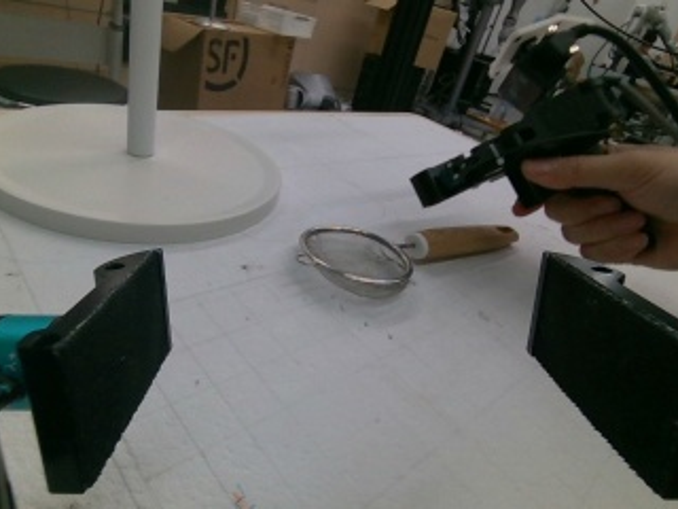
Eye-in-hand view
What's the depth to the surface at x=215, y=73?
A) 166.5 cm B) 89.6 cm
A
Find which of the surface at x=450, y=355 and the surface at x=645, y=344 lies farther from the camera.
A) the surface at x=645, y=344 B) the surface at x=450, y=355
B
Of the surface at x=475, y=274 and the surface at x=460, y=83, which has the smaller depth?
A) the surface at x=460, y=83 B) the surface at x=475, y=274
B
